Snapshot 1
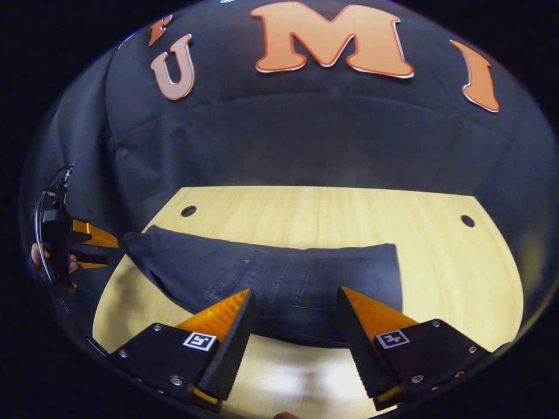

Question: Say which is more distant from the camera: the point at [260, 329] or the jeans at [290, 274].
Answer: jeans at [290, 274]

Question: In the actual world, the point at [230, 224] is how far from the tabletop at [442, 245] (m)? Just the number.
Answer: 0.511

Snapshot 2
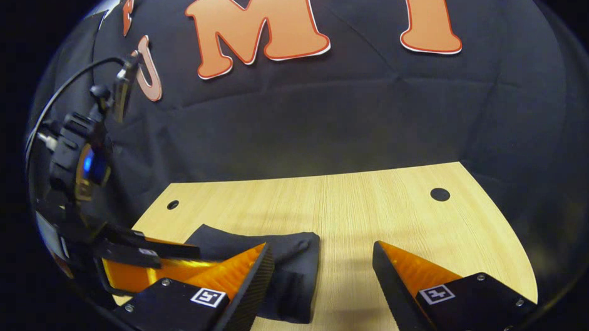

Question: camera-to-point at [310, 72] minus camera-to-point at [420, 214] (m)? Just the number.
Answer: 0.079

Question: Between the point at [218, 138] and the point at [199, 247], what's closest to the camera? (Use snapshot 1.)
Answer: point at [199, 247]

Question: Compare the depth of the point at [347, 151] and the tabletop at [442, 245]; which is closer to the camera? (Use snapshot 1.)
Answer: tabletop at [442, 245]

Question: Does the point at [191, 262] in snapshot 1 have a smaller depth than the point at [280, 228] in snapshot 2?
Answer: yes

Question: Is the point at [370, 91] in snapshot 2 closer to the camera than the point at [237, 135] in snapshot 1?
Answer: yes

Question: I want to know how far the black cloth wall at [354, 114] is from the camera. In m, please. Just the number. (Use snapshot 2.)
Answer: 0.478

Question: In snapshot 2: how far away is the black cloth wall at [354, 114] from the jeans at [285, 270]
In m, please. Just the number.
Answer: 0.428

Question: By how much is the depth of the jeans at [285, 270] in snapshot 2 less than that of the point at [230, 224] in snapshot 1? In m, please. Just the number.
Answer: 0.160

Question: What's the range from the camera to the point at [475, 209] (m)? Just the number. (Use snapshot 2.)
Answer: 0.302

